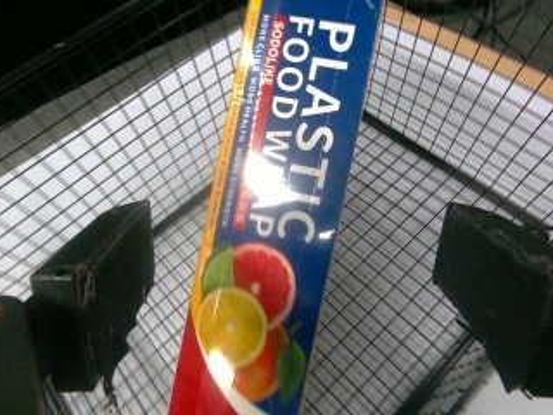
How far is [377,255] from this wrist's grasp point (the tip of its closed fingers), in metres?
0.172

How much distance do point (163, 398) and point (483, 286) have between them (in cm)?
21.6

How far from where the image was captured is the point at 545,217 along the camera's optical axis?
0.273m

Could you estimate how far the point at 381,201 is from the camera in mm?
289

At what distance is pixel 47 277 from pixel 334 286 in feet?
0.716

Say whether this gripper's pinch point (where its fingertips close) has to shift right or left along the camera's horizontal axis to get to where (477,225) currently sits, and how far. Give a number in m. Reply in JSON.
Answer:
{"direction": "right", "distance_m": 0.040}

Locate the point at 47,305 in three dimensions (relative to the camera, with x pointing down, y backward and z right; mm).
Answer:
(17, -62, -39)

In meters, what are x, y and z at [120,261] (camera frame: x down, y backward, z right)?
(0.011, -0.076, -0.032)

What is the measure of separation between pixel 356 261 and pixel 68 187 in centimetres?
22.3

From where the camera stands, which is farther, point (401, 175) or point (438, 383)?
point (401, 175)

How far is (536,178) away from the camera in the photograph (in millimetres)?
287

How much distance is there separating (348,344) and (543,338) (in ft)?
0.616

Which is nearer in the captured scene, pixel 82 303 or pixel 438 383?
pixel 82 303

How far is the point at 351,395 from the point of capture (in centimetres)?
22.6

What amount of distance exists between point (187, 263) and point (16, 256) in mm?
143

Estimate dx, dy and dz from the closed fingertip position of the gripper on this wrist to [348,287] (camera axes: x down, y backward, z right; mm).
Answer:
(48, -146, 46)

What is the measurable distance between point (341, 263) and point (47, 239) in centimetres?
23.5

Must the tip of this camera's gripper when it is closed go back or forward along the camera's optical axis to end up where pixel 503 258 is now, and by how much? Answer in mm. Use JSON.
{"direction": "back", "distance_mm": 39}

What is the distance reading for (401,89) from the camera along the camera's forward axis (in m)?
0.333

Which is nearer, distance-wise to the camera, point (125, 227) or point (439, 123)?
point (125, 227)

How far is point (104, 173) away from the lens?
0.322 meters

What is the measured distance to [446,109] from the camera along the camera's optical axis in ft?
1.060

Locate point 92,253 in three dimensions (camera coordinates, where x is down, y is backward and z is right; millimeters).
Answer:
(9, -68, -34)

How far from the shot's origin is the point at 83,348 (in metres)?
0.064

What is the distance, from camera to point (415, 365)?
23.2 cm

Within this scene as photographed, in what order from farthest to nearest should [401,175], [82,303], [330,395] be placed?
[401,175]
[330,395]
[82,303]

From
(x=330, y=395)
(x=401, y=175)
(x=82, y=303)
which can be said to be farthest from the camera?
(x=401, y=175)
